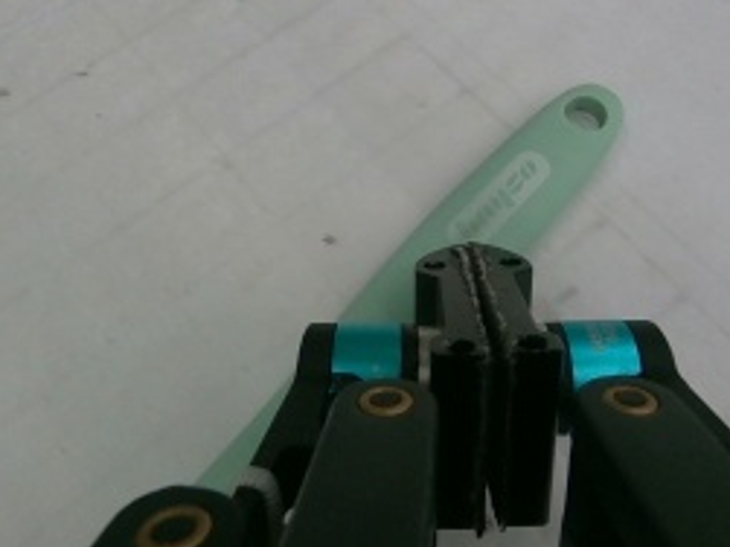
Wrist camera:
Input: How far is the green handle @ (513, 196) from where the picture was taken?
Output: about 11 cm
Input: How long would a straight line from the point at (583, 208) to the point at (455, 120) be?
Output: about 3 cm
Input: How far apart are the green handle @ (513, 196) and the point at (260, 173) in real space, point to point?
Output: about 5 cm
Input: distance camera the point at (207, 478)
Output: about 10 cm
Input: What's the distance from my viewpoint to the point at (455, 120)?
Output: about 13 cm
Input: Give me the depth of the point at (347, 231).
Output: about 12 cm
